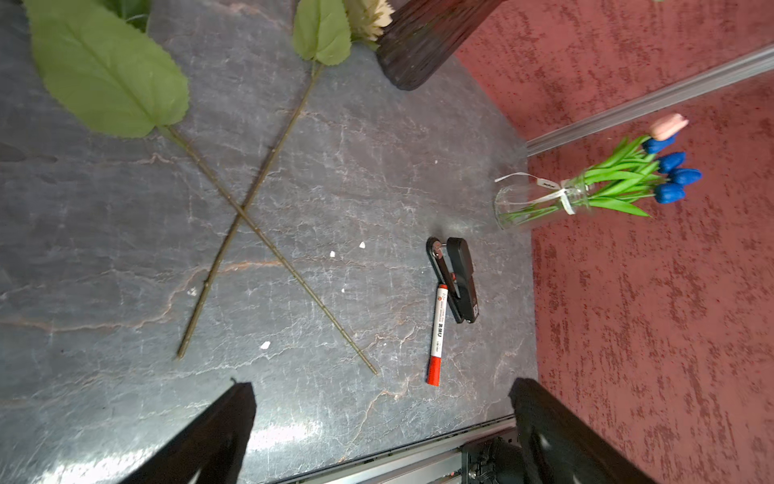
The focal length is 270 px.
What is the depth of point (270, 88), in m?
0.30
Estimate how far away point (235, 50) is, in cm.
28.3
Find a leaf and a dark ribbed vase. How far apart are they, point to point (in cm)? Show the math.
Leaf: at (321, 26), depth ≈ 32.5 cm
Dark ribbed vase: at (431, 26), depth ≈ 36.8 cm
Offset in the image plane ≈ 14.3 cm
Depth offset = 36.8 − 32.5 = 4.3 cm
Distance = √(offset in the image plane² + depth offset²) = √(14.3² + 4.3²) = 14.9 cm
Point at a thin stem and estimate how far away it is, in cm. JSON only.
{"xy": [315, 66], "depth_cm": 35.0}
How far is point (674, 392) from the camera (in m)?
0.56
